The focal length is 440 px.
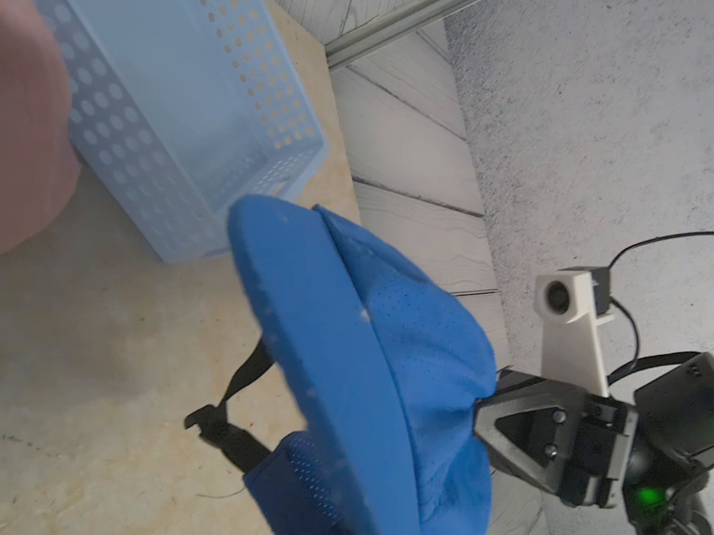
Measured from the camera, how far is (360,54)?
82.6 cm

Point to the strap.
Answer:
[241, 445]

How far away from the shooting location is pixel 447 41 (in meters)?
0.814

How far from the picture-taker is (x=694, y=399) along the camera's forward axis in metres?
0.273

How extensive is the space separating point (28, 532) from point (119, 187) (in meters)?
0.229

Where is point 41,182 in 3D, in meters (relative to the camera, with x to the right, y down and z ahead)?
(-0.171, -0.041, 0.273)

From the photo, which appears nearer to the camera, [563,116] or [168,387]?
[168,387]

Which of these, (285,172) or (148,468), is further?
(285,172)

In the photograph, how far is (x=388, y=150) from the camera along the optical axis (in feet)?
2.728

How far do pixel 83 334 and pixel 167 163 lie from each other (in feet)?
0.424

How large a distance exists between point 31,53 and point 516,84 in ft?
2.268

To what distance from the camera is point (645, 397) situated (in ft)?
0.988

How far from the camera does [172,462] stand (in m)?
0.369

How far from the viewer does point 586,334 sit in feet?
0.916

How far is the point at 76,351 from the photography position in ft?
1.084

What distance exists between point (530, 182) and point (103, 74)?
625 mm

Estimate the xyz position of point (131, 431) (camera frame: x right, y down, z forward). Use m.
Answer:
(-0.170, 0.119, 0.347)

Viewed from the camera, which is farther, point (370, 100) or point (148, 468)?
point (370, 100)
